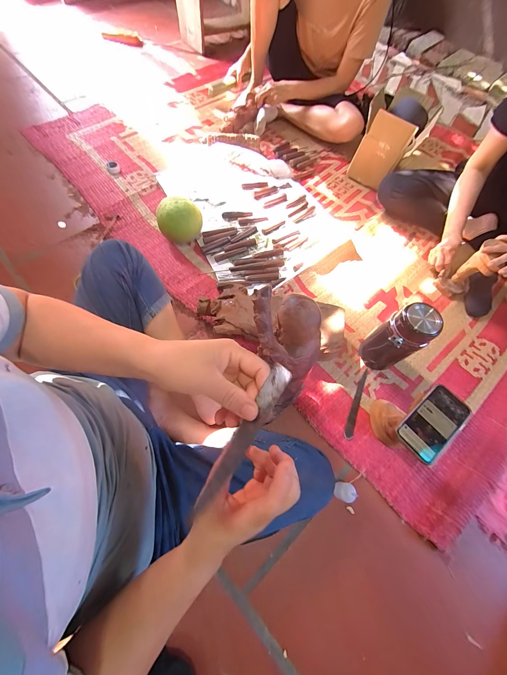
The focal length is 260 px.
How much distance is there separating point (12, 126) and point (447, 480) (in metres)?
1.851

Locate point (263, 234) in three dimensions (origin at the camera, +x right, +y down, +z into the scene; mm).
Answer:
(34, -349, 872)

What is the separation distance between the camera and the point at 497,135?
0.697 metres

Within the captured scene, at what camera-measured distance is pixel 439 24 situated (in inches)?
47.32

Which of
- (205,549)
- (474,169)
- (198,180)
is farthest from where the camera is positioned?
(198,180)

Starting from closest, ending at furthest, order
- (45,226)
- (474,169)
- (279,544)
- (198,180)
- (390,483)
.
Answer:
(279,544) < (390,483) < (474,169) < (45,226) < (198,180)

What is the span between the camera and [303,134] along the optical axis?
3.652ft

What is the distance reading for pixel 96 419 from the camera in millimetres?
335

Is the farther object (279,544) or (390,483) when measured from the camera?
(390,483)

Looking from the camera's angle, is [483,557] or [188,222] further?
[188,222]

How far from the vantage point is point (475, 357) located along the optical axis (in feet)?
2.384

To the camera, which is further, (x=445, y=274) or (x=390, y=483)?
(x=445, y=274)

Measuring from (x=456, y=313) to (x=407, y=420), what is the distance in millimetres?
520

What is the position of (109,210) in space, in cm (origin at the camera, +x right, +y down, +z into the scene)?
(-49.8, -44.0, 88.7)

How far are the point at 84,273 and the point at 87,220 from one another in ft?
1.612

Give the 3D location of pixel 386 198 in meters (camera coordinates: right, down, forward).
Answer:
(0.473, -0.495, 0.914)

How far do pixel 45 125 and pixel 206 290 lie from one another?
39.75 inches

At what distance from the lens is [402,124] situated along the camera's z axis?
2.683ft

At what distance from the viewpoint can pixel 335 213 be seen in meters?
0.945

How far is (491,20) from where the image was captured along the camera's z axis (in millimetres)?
1118

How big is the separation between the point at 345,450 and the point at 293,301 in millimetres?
475

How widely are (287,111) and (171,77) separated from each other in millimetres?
729

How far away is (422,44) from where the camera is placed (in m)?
1.199
